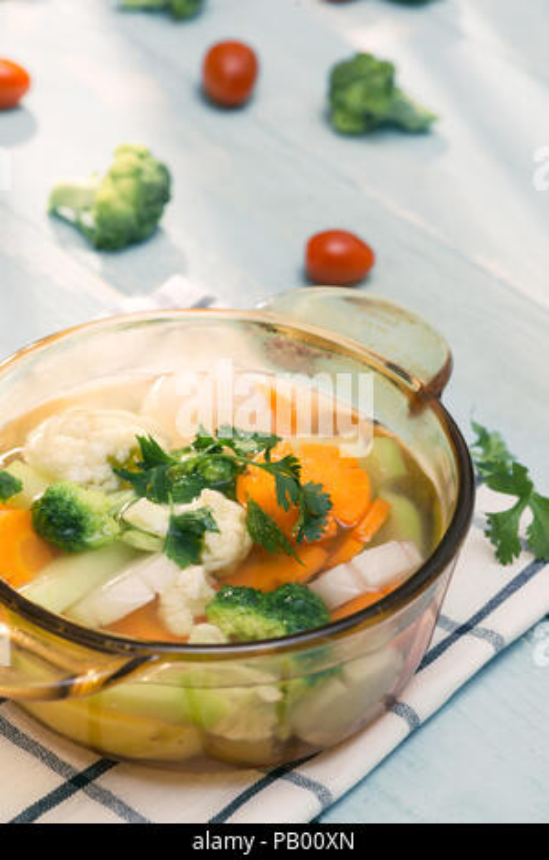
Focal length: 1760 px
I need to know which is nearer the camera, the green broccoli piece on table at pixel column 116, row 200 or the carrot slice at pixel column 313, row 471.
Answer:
the carrot slice
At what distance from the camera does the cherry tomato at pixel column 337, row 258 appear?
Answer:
69.8 cm
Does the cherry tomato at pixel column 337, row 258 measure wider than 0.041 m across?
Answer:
nope
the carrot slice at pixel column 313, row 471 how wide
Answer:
3.8 cm
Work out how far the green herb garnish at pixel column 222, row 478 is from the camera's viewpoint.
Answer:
50.5 cm
